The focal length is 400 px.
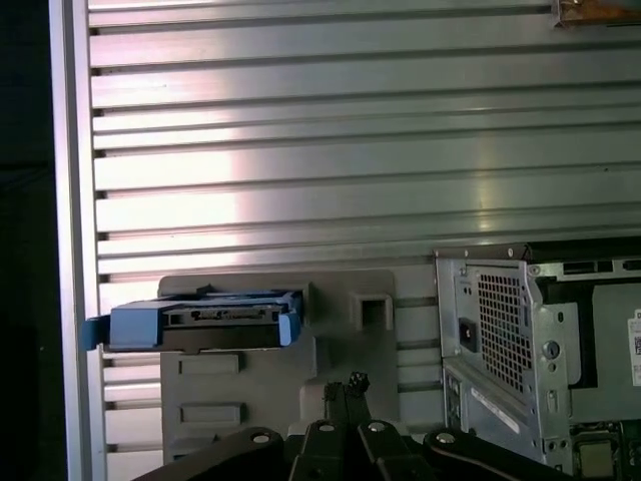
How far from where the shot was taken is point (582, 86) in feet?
1.255

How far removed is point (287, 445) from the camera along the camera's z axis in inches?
4.56

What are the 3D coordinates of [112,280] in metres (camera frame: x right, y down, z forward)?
(-0.197, 0.032, 0.376)

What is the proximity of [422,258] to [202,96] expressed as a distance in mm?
260

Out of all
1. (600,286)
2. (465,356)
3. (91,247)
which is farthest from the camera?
(91,247)

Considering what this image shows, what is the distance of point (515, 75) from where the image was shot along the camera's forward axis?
0.382m

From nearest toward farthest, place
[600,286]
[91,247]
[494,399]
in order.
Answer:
[600,286] < [494,399] < [91,247]

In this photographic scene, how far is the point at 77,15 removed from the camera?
38.2 centimetres

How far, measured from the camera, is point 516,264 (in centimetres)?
22.8

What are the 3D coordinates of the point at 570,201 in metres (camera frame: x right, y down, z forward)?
(0.243, -0.043, 0.380)

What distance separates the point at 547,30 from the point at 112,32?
42.4 centimetres

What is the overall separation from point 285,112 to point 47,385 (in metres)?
1.221

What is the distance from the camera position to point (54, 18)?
381 mm

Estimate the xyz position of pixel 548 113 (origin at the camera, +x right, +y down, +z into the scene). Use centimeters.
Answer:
(22.3, -12.8, 38.2)

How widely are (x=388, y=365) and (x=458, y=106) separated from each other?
0.837 ft

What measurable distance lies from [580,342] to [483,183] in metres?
0.206

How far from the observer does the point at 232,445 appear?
0.352 ft

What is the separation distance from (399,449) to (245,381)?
0.281m

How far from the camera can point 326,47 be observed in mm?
381

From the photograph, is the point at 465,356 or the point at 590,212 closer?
the point at 465,356

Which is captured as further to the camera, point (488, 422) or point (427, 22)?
point (427, 22)

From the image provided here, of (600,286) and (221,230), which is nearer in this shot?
(600,286)

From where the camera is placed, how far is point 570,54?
383 millimetres
